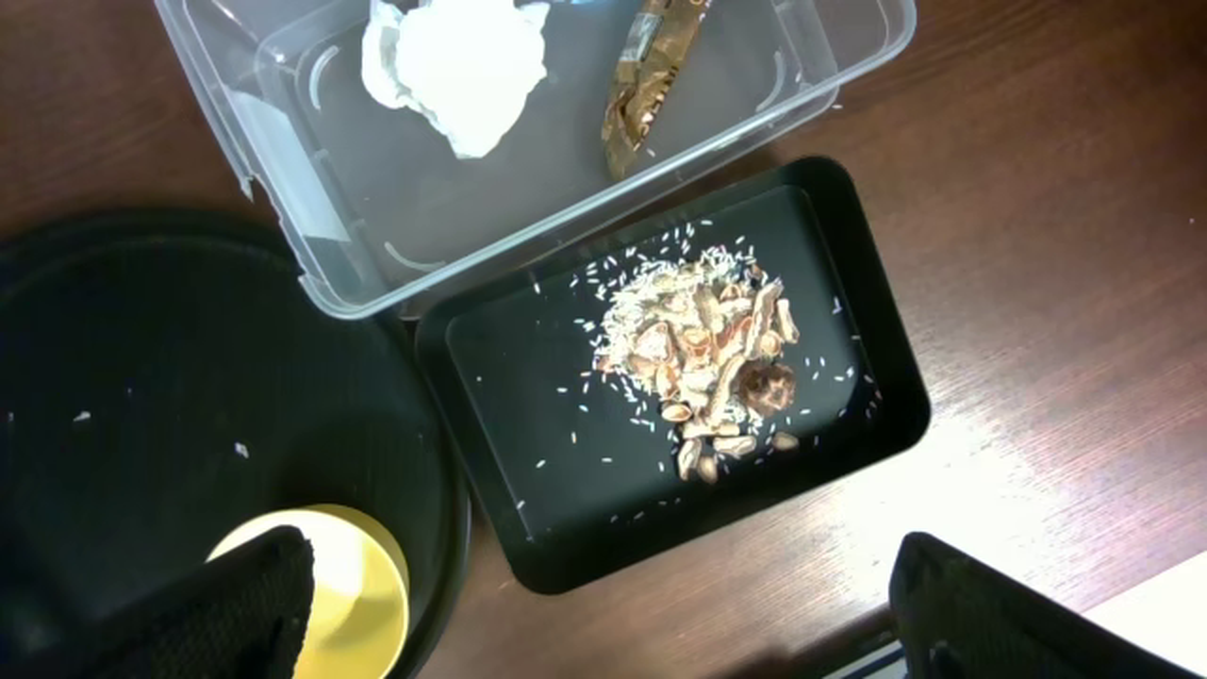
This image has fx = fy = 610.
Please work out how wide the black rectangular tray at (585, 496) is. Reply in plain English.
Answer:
Maybe 19 cm.
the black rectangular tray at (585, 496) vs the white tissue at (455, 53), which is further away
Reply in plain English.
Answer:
That's the black rectangular tray.
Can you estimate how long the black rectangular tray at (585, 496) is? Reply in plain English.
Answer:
I make the black rectangular tray at (585, 496) about 28 cm.
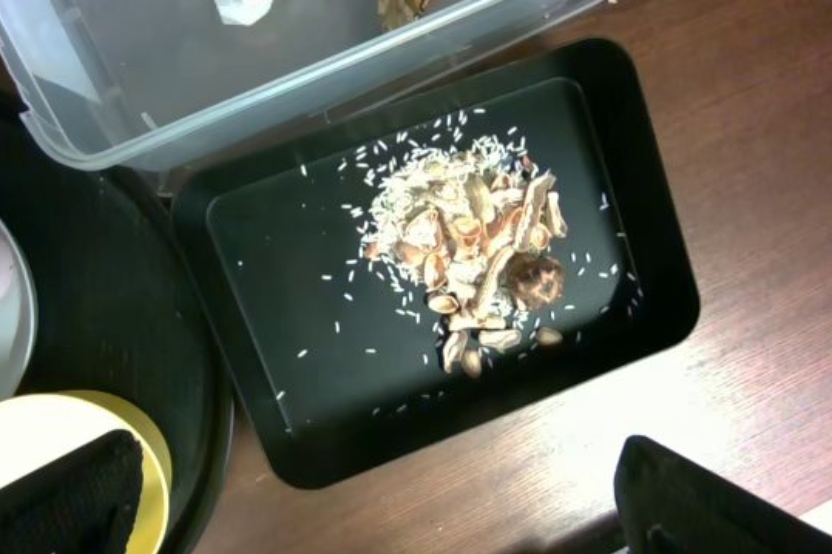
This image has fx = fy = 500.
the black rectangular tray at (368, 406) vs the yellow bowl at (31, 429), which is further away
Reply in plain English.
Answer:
That's the black rectangular tray.
